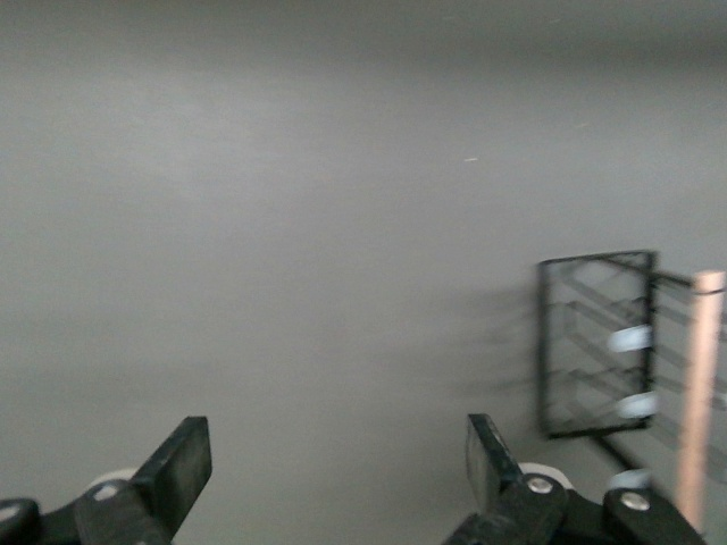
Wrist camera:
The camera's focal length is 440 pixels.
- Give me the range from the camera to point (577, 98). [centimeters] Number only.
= 48.5
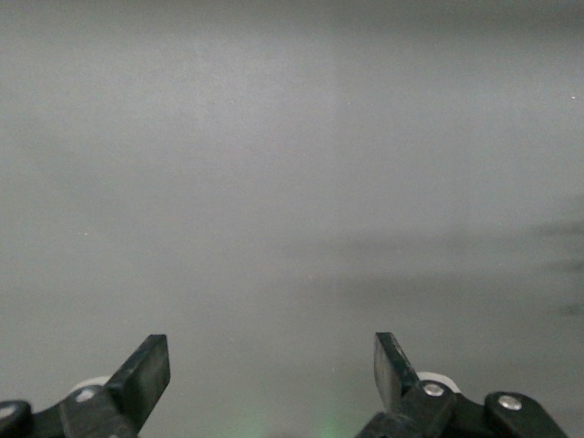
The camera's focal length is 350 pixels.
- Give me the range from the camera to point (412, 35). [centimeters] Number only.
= 52.6
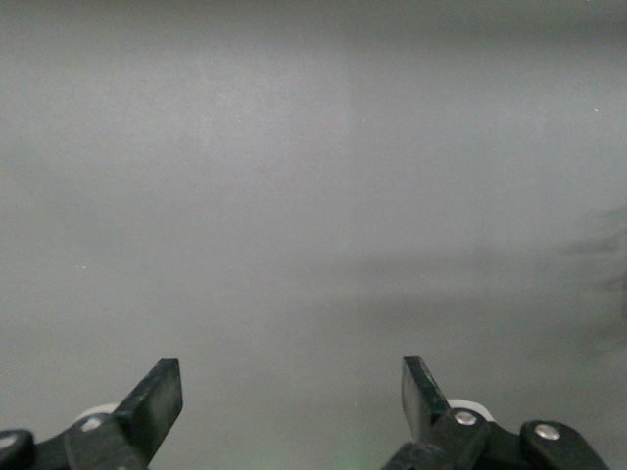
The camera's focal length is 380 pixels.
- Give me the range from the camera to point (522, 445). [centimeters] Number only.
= 9.7
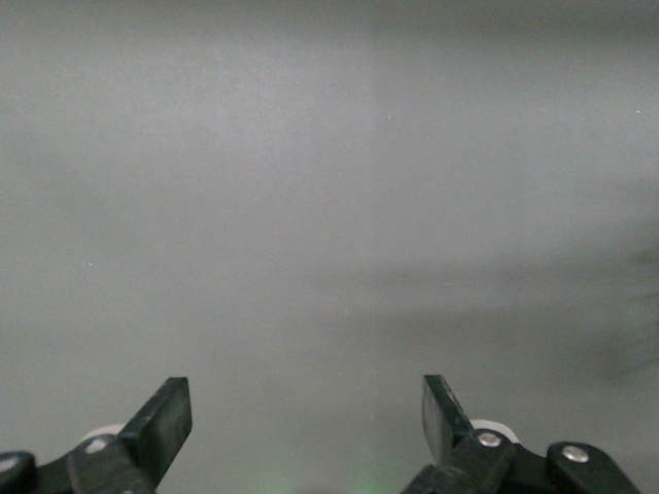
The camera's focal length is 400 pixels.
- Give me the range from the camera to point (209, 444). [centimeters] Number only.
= 65.6
